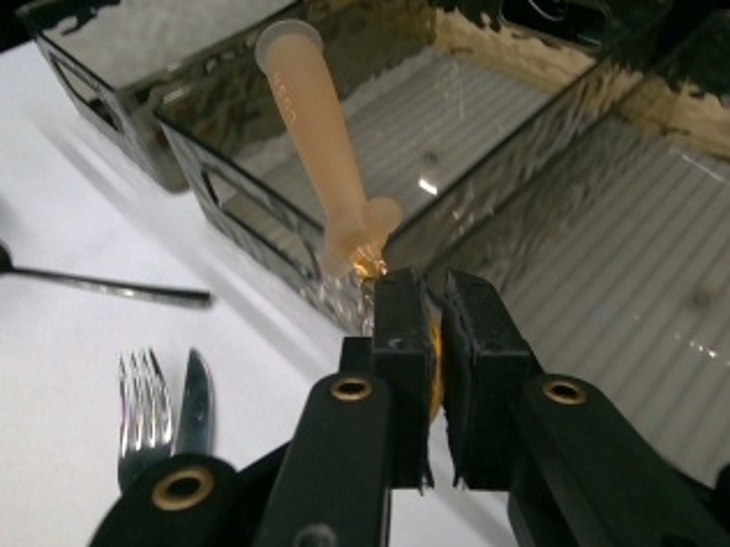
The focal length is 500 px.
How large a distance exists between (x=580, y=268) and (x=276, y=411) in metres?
0.17

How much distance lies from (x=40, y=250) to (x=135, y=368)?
0.12 m

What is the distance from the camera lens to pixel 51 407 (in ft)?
0.79

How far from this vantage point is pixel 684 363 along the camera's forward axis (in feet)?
0.73

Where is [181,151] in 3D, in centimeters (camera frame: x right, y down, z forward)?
(-9.2, -6.2, 25.4)

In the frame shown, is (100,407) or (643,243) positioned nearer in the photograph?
(100,407)

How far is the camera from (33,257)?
306mm

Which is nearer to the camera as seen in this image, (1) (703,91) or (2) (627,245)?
(2) (627,245)

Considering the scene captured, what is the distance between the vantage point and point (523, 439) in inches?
2.65

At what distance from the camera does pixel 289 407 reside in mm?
230

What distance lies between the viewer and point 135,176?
34.5cm

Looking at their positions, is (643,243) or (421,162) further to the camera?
(421,162)

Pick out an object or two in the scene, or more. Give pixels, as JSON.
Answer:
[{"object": "long flat handle", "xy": [319, 135]}]

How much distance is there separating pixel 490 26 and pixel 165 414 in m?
0.34

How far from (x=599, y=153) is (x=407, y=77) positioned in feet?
0.61

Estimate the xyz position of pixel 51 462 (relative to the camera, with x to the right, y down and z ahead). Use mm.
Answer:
(-138, 84, 224)

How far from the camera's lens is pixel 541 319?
243 mm

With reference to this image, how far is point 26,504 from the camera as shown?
0.21 metres
